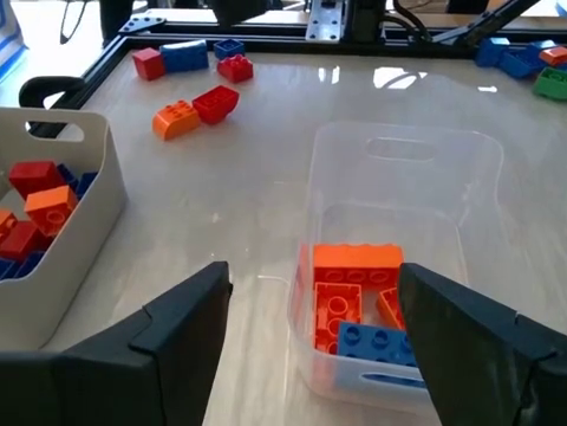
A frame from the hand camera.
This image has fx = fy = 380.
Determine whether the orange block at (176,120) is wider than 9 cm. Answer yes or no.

no

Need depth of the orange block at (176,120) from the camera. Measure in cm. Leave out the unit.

43

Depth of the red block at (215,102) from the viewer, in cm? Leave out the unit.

45

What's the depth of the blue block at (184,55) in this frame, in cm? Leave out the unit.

53

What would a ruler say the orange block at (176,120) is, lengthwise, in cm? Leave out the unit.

5

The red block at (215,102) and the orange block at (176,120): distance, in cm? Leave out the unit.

5

